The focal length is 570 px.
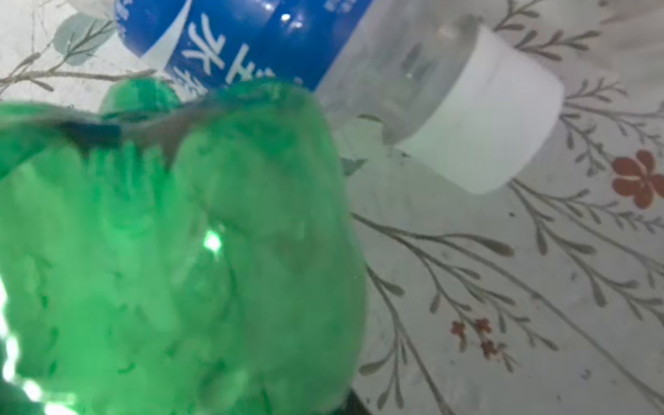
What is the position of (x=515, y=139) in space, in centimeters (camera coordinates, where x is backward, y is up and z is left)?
(-12.8, 1.4, -3.5)

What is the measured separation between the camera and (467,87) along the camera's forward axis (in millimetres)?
123

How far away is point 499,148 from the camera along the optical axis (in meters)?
0.129

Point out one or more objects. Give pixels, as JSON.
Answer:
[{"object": "green bottle", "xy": [140, 277]}]

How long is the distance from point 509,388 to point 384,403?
1.26 inches

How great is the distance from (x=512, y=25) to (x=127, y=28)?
110 mm

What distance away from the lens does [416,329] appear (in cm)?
17.3

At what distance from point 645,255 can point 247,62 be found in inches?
4.82

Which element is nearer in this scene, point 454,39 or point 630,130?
point 454,39

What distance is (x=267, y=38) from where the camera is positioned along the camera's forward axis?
0.347 ft

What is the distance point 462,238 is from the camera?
0.570 ft

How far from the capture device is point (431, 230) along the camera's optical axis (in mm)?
172

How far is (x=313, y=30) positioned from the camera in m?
0.105

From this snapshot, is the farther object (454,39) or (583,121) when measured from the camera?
(583,121)

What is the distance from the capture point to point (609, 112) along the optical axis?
0.583 feet

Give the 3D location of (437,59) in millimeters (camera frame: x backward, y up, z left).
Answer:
(-124, 29, -21)

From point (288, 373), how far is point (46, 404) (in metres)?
0.028
